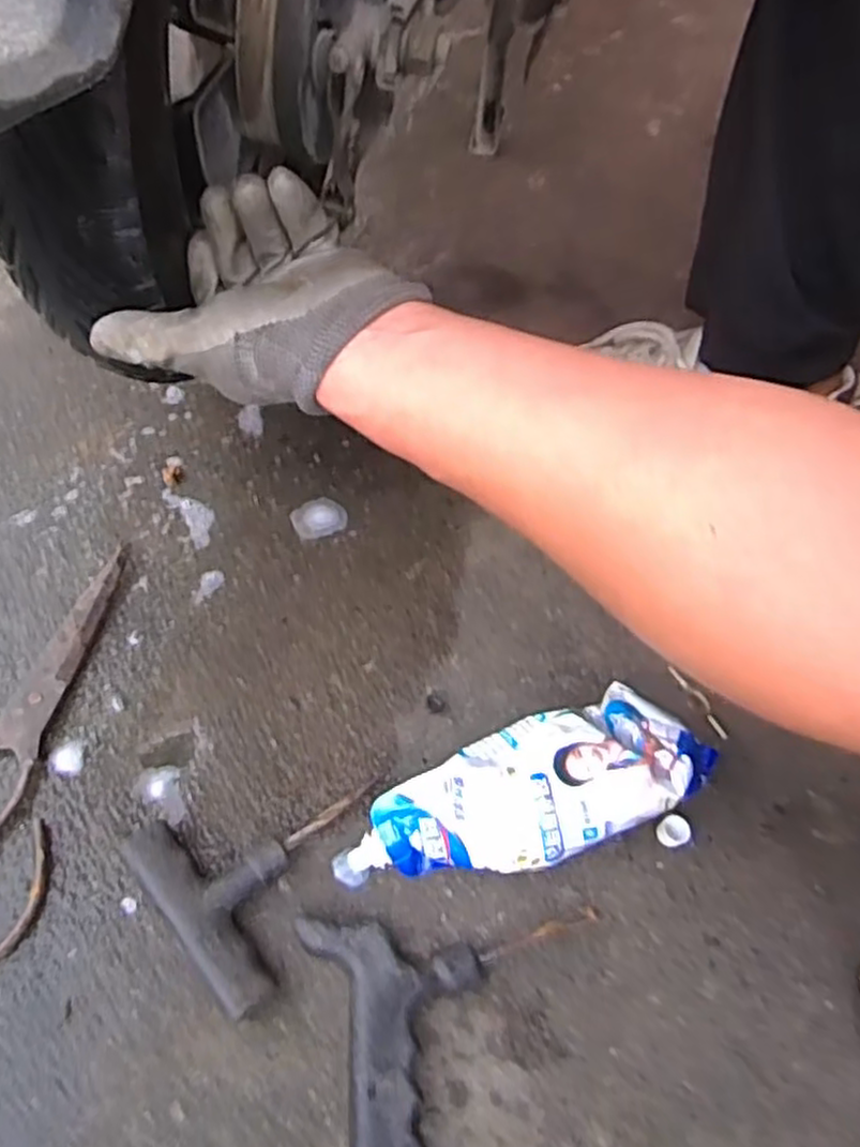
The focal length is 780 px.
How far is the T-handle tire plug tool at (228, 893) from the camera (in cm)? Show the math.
Opposite edges: (376, 779), (231, 1018)
Real span across the line of sight ≈ 14.3 cm
Span in the image = √((376 − 231)² + (1018 − 779)²) = 280 px
Depth = focal length × real span ÷ span in the image = 780 × 14.3 ÷ 280 = 39.8 cm
